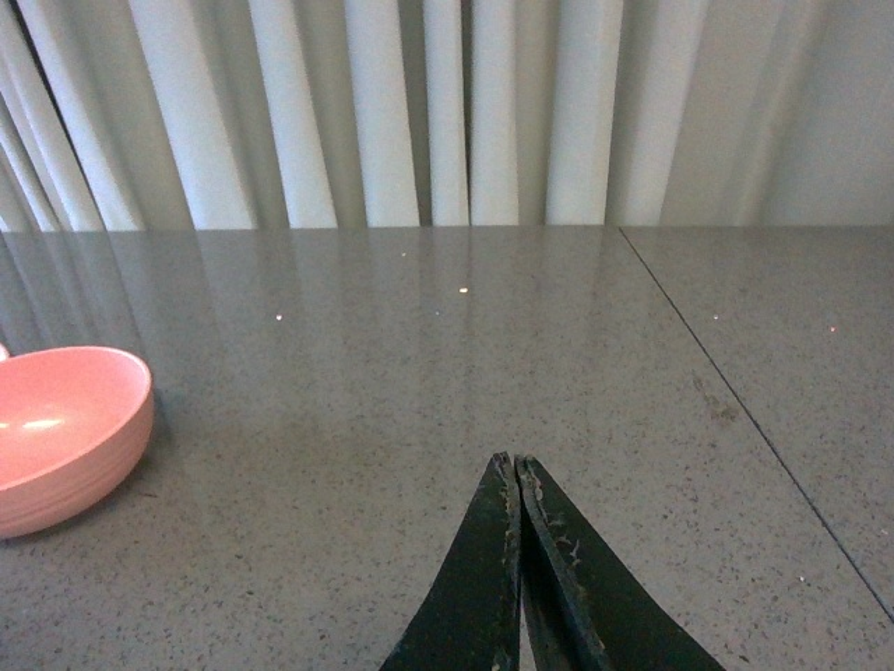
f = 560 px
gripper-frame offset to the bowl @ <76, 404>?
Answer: left by 25.8 centimeters, down by 15.2 centimeters, forward by 22.2 centimeters
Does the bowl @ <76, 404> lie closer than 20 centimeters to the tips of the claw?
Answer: no
